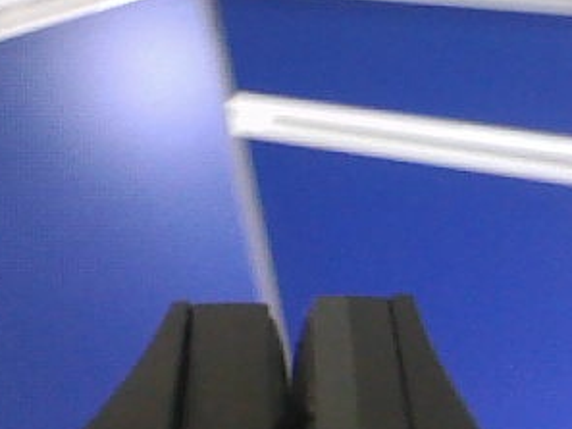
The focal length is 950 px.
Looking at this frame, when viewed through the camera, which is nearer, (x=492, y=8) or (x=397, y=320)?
(x=397, y=320)

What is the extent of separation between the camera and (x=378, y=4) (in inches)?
26.96

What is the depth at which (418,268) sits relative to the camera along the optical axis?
86.3cm

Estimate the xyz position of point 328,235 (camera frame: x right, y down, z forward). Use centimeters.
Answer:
(3.9, 1.9, 88.0)

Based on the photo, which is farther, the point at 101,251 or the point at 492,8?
the point at 101,251

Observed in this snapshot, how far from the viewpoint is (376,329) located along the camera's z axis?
0.110 meters

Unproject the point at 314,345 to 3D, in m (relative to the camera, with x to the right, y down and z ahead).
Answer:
(0.003, 0.014, 0.107)

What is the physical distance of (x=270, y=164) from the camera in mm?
844

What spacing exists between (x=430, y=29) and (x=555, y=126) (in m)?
0.116

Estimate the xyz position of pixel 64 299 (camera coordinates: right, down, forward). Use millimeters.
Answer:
(-190, 72, 825)

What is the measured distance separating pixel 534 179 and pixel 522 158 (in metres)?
0.022

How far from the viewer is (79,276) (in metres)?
0.817

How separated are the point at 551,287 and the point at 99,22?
432 millimetres

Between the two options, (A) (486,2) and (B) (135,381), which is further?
(A) (486,2)

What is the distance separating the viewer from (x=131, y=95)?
74.0 centimetres

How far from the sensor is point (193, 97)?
2.520ft

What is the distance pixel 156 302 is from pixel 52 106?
0.242 m

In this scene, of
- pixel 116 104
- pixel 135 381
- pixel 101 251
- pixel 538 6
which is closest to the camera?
pixel 135 381

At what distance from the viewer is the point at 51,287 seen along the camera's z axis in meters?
0.812

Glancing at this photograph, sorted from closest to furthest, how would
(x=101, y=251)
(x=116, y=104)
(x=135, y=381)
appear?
(x=135, y=381) → (x=116, y=104) → (x=101, y=251)

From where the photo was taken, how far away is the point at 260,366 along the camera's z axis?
106 millimetres

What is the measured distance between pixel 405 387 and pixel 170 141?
2.279ft

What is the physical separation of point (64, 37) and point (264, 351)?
24.20 inches
